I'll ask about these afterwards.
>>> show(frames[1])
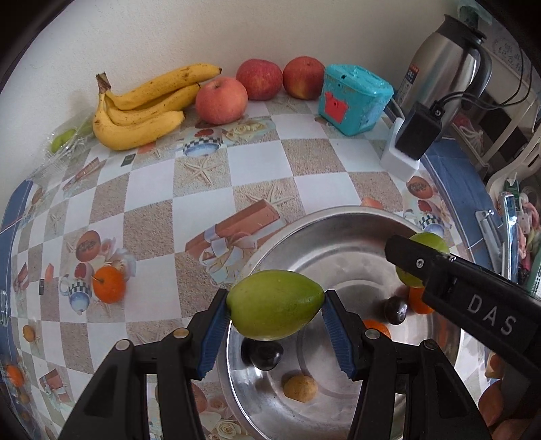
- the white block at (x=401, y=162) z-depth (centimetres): 21.4
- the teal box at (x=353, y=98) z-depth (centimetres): 19.7
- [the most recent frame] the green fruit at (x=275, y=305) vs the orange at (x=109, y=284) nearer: green fruit
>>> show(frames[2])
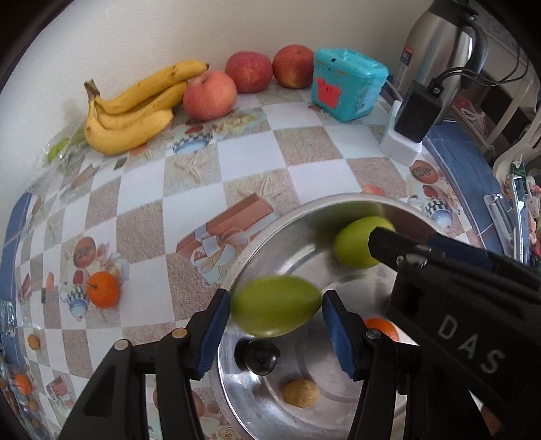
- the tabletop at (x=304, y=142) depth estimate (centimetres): 21.8
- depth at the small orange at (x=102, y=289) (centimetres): 13.8
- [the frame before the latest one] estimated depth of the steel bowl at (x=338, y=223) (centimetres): 17.4
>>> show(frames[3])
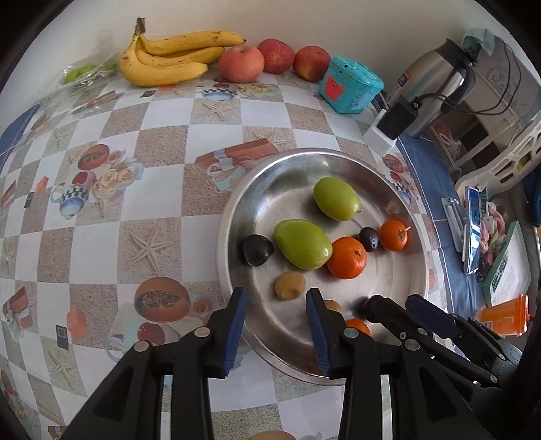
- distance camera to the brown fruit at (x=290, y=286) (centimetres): 16.7
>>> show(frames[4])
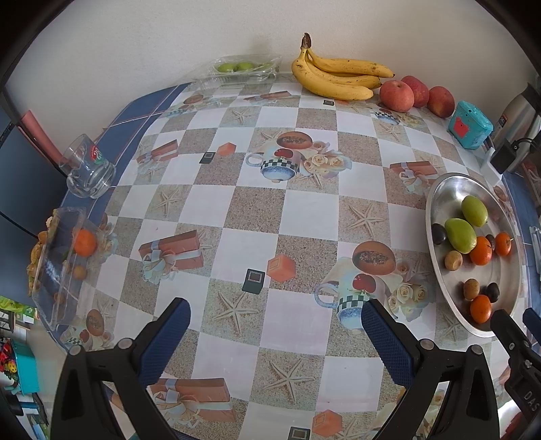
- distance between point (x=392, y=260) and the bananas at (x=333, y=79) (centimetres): 36.7
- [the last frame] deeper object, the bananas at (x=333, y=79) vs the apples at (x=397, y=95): bananas
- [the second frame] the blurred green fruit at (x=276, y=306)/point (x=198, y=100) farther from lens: point (x=198, y=100)
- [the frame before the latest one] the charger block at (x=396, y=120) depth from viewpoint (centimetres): 23.5
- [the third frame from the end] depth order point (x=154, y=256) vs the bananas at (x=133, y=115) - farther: bananas at (x=133, y=115)
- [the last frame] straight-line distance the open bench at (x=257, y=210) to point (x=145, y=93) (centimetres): 64.0
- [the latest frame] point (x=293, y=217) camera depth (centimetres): 24.0
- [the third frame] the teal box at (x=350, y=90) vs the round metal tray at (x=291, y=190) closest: round metal tray
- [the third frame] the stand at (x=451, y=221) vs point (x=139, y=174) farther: stand at (x=451, y=221)
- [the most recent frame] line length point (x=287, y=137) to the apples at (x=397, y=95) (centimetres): 24.5
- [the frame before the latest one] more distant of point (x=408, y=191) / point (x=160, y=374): point (x=408, y=191)
